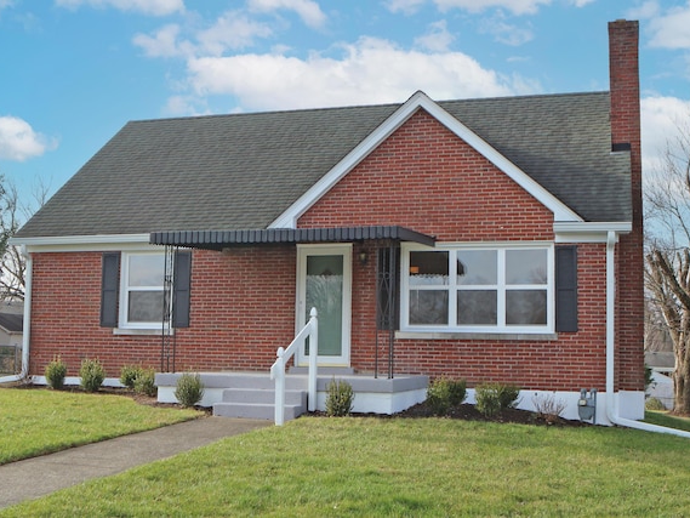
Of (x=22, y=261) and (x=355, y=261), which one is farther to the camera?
(x=22, y=261)

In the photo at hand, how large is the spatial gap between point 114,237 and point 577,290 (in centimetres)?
879

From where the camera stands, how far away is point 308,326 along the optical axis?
1360cm

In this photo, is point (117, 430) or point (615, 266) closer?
point (117, 430)

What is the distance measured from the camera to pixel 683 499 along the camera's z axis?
8.48 metres

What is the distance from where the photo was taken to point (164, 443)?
423 inches

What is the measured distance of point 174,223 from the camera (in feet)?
56.3

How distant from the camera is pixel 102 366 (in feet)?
55.2

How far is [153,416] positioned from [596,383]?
7.12 m

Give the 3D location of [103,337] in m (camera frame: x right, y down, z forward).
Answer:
(-4.80, 1.57, 17.24)

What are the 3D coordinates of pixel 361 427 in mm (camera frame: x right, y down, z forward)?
(231, 2298, 11863)

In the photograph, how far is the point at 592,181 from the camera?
15365 millimetres

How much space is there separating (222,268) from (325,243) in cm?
218

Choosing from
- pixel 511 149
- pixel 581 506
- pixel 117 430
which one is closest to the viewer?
pixel 581 506

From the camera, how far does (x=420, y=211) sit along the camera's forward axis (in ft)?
50.5

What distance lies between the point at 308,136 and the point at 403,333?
605cm

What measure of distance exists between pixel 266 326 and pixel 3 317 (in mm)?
43269

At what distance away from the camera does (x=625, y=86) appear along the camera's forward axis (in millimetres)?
16109

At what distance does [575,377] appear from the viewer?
14421mm

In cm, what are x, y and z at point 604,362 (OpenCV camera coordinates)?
(426, 169, 1434)

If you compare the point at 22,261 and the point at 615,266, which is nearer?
the point at 615,266

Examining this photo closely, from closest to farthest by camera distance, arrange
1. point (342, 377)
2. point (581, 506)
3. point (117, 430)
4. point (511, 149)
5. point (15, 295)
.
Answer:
point (581, 506) → point (117, 430) → point (342, 377) → point (511, 149) → point (15, 295)

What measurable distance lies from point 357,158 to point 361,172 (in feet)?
0.93
